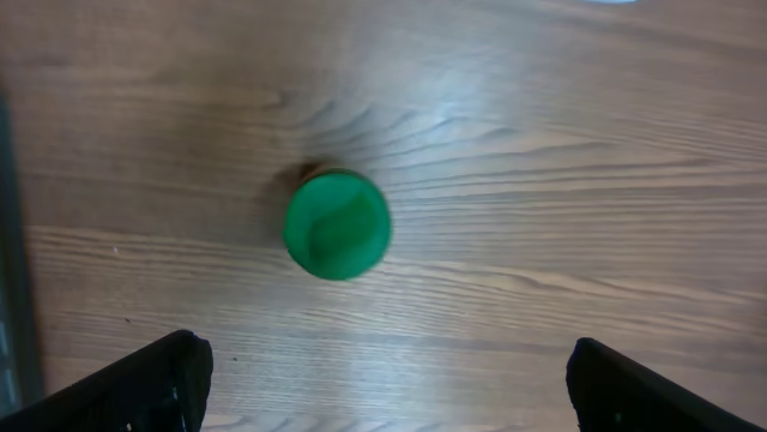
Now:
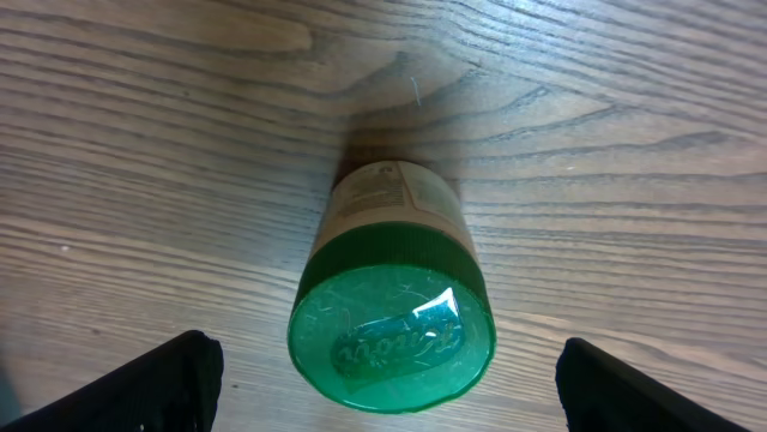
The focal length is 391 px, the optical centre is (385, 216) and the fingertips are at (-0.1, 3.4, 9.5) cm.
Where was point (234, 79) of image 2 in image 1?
[233, 123]
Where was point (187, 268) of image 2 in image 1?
[201, 254]
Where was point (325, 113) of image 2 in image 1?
[290, 137]
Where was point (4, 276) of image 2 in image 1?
[62, 279]
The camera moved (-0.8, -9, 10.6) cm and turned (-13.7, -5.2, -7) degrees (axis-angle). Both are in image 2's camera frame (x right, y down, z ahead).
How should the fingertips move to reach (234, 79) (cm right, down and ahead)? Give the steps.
Match in image 1: (233, 123)
Lens distortion: small
With the camera's turn undone = (233, 123) rotated by (13.7, 5.2, 7) degrees = (279, 3)
Shift in y = 3 - 79 = -76 px
Pixels from centre = 3 - 216 = -213 px
Depth = (focal length × move down - pixels from centre × move ahead) / shift = (391 × (-9) - (-213) × 10.6) / (-76) = (-3519 - (-2257.8)) / (-76) = -1261.2 / (-76) = 16.6 cm
Right of the camera = (x - centre x) × depth / focal length = (234 - 385) × 16.6 / 391 = -6.4 cm
Down from the camera = (y - centre y) × depth / focal length = (79 - 216) × 16.6 / 391 = -5.8 cm
Offset = (right, down, depth) - fingertips = (-6.4, -5.8, 16.6) - (-0.1, 3.4, 9.5) = (-6.3, -9.2, 7.1) cm
Between the fingers? no
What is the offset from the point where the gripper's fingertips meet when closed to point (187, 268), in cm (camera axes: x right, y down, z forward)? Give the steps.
Match in image 1: (201, 254)
Lens distortion: small
With the camera's turn undone = (201, 254) rotated by (13.7, 5.2, 7) degrees = (243, 140)
Shift in y = 140 - 268 = -128 px
Pixels from centre = 140 - 216 = -76 px
Depth = (focal length × move down - pixels from centre × move ahead) / shift = (391 × (-9) - (-76) × 10.6) / (-128) = (-3519 - (-805.6)) / (-128) = -2713.4 / (-128) = 21.2 cm
Right of the camera = (x - centre x) × depth / focal length = (187 - 385) × 21.2 / 391 = -10.7 cm
Down from the camera = (y - centre y) × depth / focal length = (268 - 216) × 21.2 / 391 = 2.8 cm
Offset = (right, down, depth) - fingertips = (-10.7, 2.8, 21.2) - (-0.1, 3.4, 9.5) = (-10.6, -0.6, 11.7) cm
Between the fingers? no
